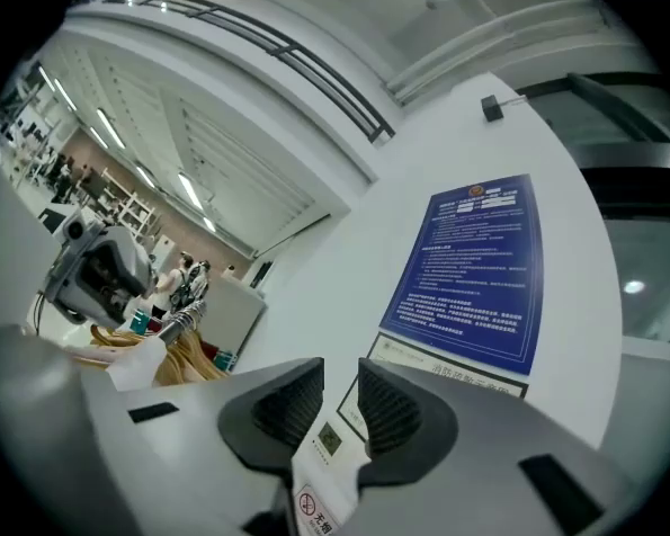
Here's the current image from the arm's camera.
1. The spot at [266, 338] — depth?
The distance from the camera to the spot at [266, 338] is 35.7 in.
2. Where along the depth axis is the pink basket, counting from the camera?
There isn't a pink basket in this view.
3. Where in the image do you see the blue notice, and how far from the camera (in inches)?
[469, 266], 11.3 in
